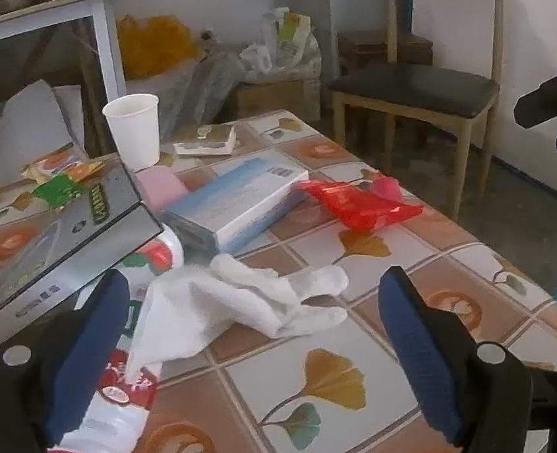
[INFO] camera range to the spot at pixel (165, 217): 36.4cm
[INFO] camera range to the spot at pixel (553, 166): 119.2cm
[INFO] camera range to the spot at pixel (502, 206): 121.3cm
